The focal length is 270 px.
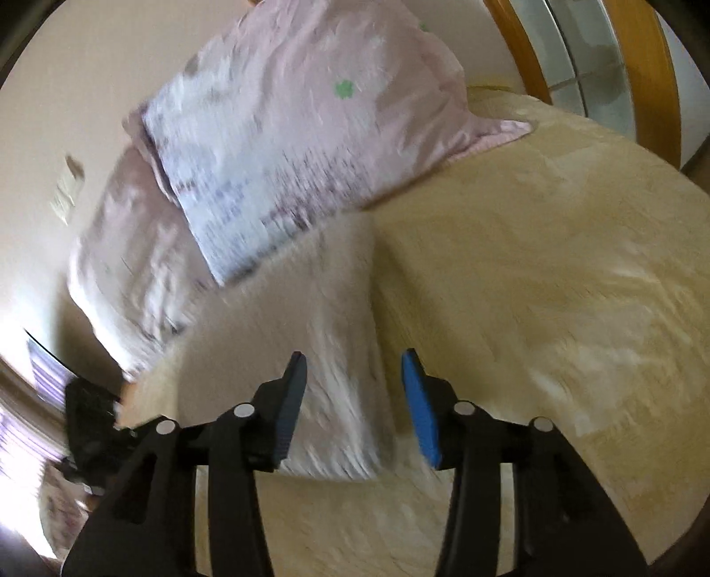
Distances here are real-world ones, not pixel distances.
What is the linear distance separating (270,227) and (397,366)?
22.2cm

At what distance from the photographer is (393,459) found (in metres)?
0.131

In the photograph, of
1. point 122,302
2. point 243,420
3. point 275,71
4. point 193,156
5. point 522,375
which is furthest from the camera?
point 122,302

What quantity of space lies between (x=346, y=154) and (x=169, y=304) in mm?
383

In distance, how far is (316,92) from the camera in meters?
0.225

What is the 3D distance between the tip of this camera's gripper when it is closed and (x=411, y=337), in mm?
58

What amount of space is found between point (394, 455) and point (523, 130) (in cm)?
33.2

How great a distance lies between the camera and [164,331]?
0.432 m

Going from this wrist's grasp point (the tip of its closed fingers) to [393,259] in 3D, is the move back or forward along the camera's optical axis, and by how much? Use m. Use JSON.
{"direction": "forward", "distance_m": 0.098}

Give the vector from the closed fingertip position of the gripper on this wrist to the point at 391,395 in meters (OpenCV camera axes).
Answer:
(0.021, 0.027, 0.027)

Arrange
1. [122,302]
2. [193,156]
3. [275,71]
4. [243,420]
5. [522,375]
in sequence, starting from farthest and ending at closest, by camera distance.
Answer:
[122,302]
[193,156]
[275,71]
[522,375]
[243,420]

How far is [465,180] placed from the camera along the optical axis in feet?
0.773

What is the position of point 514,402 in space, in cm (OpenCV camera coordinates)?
(8.2, 5.7, 11.3)

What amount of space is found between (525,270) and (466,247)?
5.0cm

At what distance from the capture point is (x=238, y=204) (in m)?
0.295

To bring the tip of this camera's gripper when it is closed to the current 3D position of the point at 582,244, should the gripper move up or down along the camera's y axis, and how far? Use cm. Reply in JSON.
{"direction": "up", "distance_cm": 6.7}

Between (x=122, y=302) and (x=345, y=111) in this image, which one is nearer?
(x=345, y=111)

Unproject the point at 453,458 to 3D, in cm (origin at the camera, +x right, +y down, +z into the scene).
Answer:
(2.8, 4.8, 6.3)

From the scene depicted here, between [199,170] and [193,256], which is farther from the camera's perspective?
[193,256]

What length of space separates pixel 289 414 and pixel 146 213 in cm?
44.6

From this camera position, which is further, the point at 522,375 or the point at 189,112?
the point at 189,112

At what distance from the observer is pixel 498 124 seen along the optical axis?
0.825 ft

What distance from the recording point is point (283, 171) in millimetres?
266

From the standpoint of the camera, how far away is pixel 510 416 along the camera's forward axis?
11.0cm

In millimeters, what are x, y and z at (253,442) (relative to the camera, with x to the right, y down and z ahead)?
(-30, 45, 67)

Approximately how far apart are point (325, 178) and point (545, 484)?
28.8 cm

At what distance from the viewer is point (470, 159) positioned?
0.826ft
